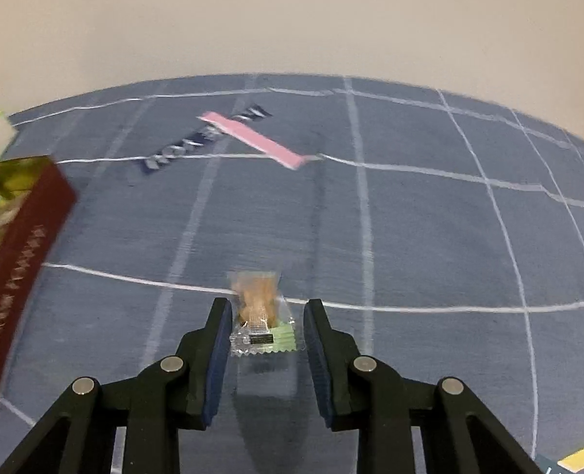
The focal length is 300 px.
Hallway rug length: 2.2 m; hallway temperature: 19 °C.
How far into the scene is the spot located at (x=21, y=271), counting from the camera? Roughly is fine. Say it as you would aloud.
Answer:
Sixteen centimetres.
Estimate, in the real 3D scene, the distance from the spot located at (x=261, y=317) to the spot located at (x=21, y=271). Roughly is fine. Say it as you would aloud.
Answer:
Twenty centimetres.
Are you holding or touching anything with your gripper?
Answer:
A small, partly see-through packet is between or just beyond my fingertips, but I can't tell whether they are touching it.
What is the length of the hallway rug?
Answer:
The hallway rug is 2.2 m long.
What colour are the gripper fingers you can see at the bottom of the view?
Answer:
The gripper fingers are black.
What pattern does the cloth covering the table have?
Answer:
The cloth has a grid of pale lines forming large checks.
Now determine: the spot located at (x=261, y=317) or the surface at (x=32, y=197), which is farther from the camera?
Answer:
The surface at (x=32, y=197).
